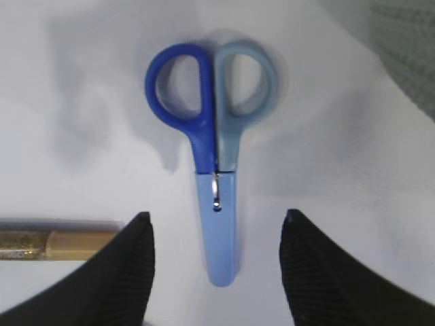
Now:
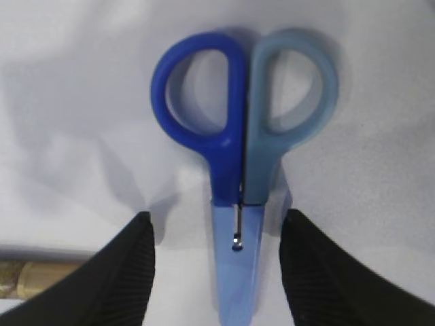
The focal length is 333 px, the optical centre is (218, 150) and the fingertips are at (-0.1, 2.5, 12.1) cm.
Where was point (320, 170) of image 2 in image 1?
[275, 144]
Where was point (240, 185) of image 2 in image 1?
[216, 157]
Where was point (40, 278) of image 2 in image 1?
[66, 241]
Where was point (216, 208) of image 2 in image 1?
[198, 175]
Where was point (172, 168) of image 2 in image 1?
[163, 147]
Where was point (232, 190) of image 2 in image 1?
[209, 161]
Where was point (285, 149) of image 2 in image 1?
[246, 126]
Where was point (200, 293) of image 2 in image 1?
[191, 254]
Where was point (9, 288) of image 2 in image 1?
[39, 250]
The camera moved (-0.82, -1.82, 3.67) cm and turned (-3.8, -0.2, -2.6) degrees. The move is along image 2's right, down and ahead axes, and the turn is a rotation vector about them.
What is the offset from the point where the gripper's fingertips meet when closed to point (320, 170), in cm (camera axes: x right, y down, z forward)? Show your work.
In image 1: (275, 144)
Lens distortion: small
Without the rotation = (275, 144) rotated by (3.8, 0.2, 2.6) degrees = (277, 124)
Disparity in y = 124 - 170 = -46 px
Pixels from centre = 124 - 150 = -26 px
Depth = (focal length * move down - pixels from centre * move ahead) / disparity = (333 * (-1.82) - (-26) * 3.67) / (-46) = (-606.06 - (-95.42)) / (-46) = -510.64 / (-46) = 11.1 cm
Right of the camera = (x - centre x) * depth / focal length = (320 - 218) * 11.1 / 333 = 3.4 cm
Down from the camera = (y - centre y) * depth / focal length = (170 - 150) * 11.1 / 333 = 0.7 cm
From the fingertips = (right, down, depth) - fingertips = (3.4, 0.7, 11.1) - (-0.1, 2.5, 12.1) = (3.5, -1.8, -1.0) cm
Between the fingers? no
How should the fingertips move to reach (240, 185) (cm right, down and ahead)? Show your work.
In image 1: (216, 157)
Lens distortion: small
Without the rotation = (216, 157) rotated by (3.8, 0.2, 2.6) degrees = (217, 135)
Disparity in y = 135 - 185 = -50 px
Pixels from centre = 135 - 150 = -15 px
Depth = (focal length * move down - pixels from centre * move ahead) / disparity = (333 * (-1.82) - (-15) * 3.67) / (-50) = (-606.06 - (-55.05)) / (-50) = -551.01 / (-50) = 11.0 cm
Right of the camera = (x - centre x) * depth / focal length = (240 - 218) * 11.0 / 333 = 0.7 cm
Down from the camera = (y - centre y) * depth / focal length = (185 - 150) * 11.0 / 333 = 1.2 cm
From the fingertips = (right, down, depth) - fingertips = (0.7, 1.2, 11.0) - (-0.1, 2.5, 12.1) = (0.8, -1.3, -1.1) cm
Between the fingers? maybe
